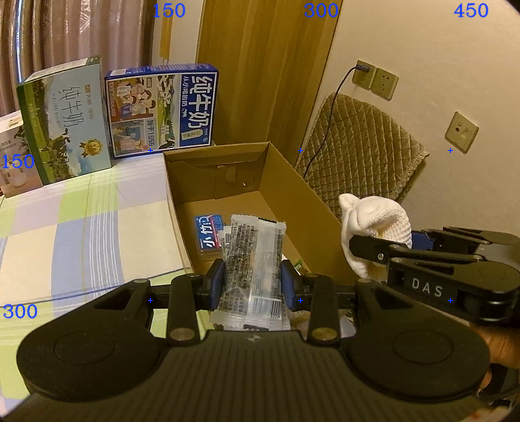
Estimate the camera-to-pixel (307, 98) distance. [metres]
0.880 m
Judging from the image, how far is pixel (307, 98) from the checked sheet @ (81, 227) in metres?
0.874 m
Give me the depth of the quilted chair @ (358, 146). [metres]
0.730 m
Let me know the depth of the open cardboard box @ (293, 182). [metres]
0.428 m
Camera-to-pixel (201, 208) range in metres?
0.495 m
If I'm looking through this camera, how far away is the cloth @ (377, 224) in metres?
0.173 m
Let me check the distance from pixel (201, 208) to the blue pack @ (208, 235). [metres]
0.105 m
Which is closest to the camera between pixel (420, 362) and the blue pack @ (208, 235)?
pixel (420, 362)
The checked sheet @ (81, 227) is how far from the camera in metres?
0.397 m
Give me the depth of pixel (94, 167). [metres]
0.511 m
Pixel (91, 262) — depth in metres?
0.354 m
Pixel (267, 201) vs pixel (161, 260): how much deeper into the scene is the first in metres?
0.142 m
